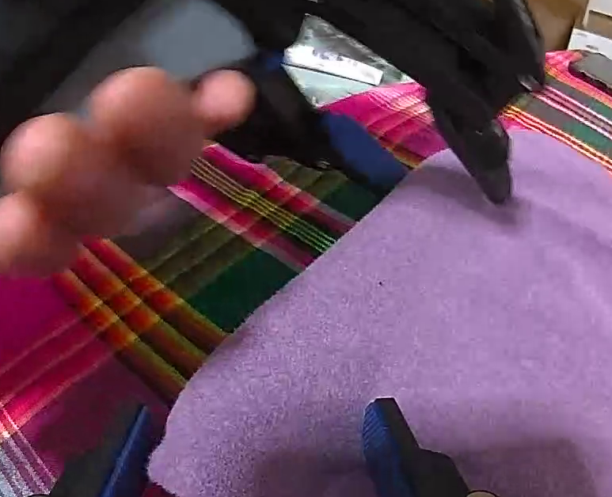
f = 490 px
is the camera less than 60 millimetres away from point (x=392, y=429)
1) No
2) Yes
1
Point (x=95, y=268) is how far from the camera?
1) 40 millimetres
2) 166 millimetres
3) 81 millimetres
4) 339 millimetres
2
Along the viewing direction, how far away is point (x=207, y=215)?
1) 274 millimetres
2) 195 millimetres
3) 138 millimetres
2
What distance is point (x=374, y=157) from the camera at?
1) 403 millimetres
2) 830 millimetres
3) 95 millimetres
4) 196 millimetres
4
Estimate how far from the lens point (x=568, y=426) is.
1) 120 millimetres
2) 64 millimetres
1
